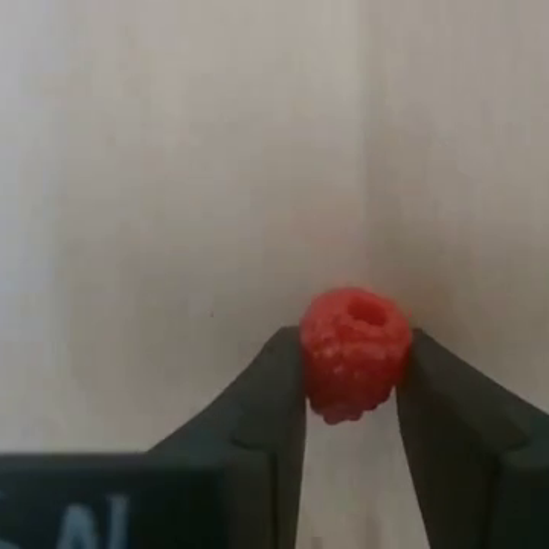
Would you say the red raspberry is wider than 50 mm? Format: JSON

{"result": false}

